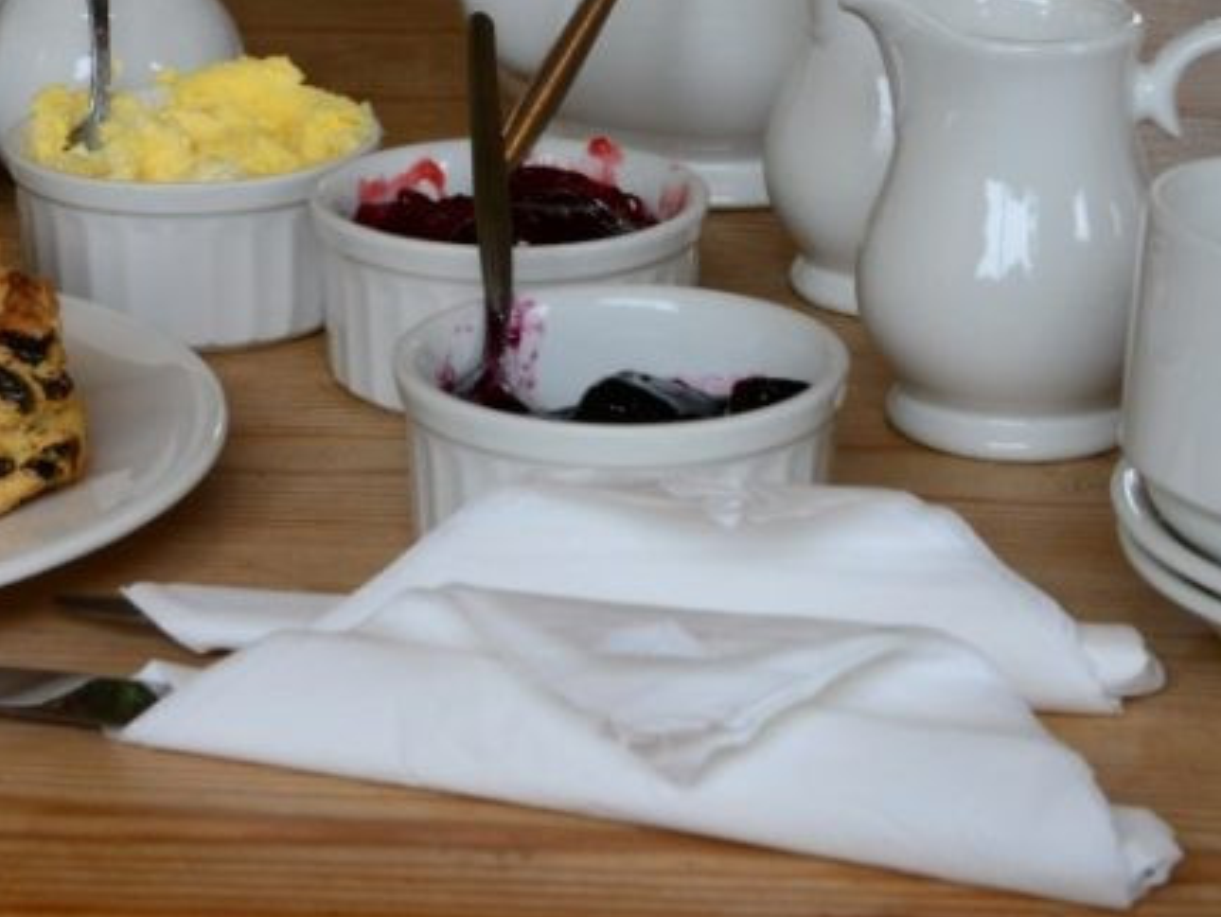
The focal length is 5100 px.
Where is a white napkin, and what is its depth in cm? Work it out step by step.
Position in the image: (682, 731)
Edges: (149, 668), (1171, 833)
Apparent size = √((1171 − 149)² + (833 − 668)²) = 1035 px
Real size ≈ 19.3 cm
Depth = focal length × real size / apparent size = 5100 × 19.3 / 1035 = 95.1 cm
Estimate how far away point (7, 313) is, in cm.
106.6
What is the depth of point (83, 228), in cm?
121.2
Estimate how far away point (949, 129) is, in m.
1.12
